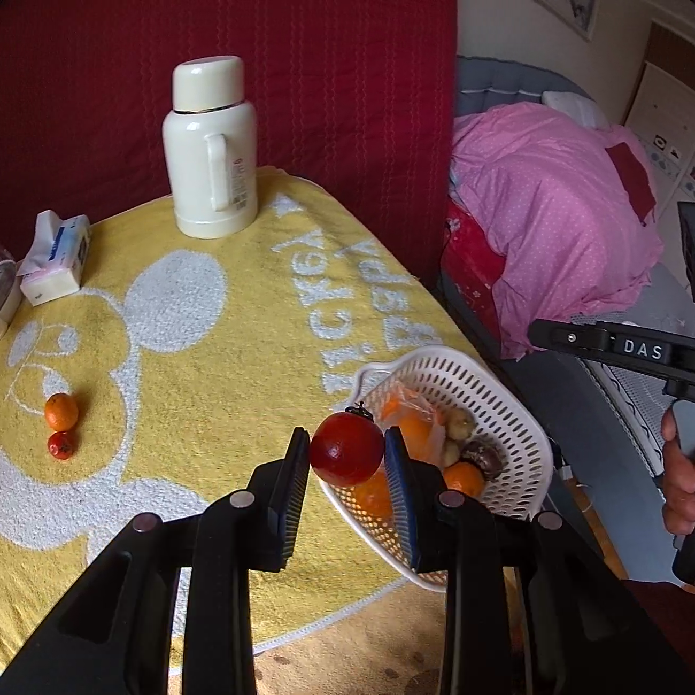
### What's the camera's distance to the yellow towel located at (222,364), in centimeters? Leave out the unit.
31.2

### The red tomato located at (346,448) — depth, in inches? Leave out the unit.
4.5

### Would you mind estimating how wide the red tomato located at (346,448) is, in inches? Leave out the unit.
1.1

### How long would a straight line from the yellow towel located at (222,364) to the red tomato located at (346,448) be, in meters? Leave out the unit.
0.235

